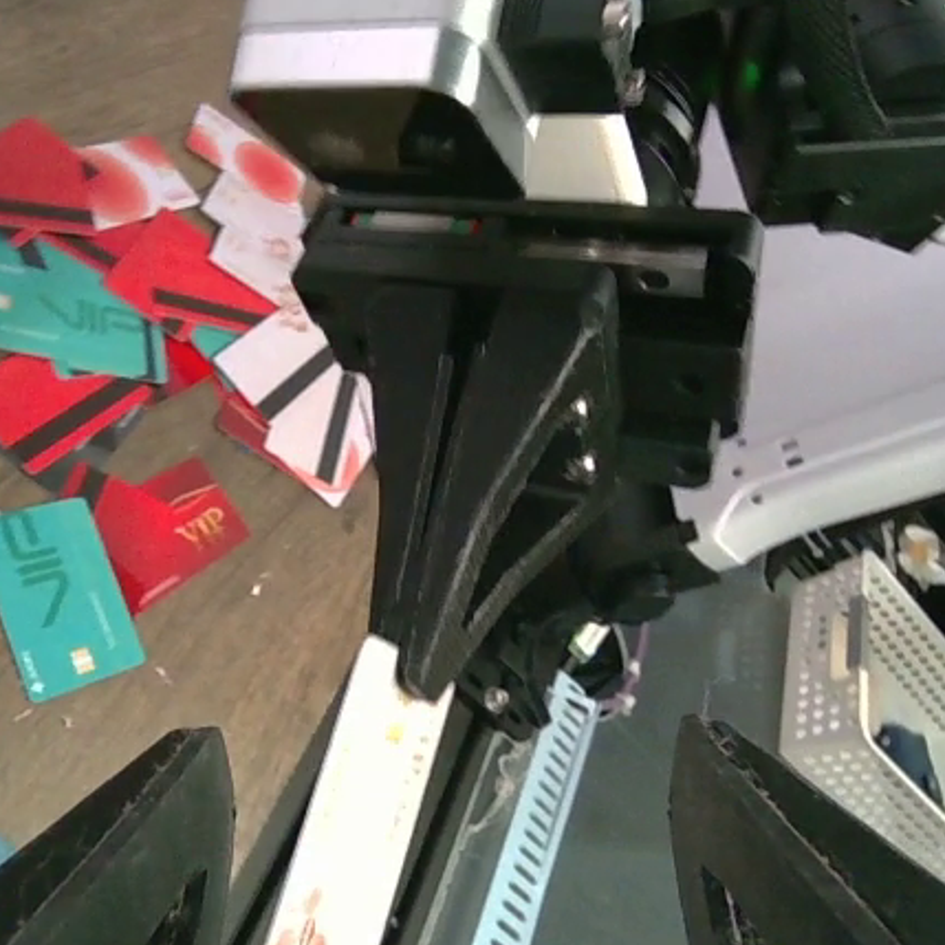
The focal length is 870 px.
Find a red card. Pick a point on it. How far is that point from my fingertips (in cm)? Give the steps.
Where the fingertips would meet: at (452, 775), depth ≈ 9.5 cm
Red card: at (38, 415), depth ≈ 41.9 cm
Forward = object depth − fingertip depth = 41.9 − 9.5 = 32.4 cm
Right of the fingertips ≈ -20.0 cm
Down from the fingertips ≈ -5.7 cm
Total distance = √(forward² + right² + down²) = √(32.4² + (-20.0)² + (-5.7)²) = 38.5 cm
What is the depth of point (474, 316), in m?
0.18
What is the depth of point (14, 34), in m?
0.51
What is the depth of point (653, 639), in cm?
67.0
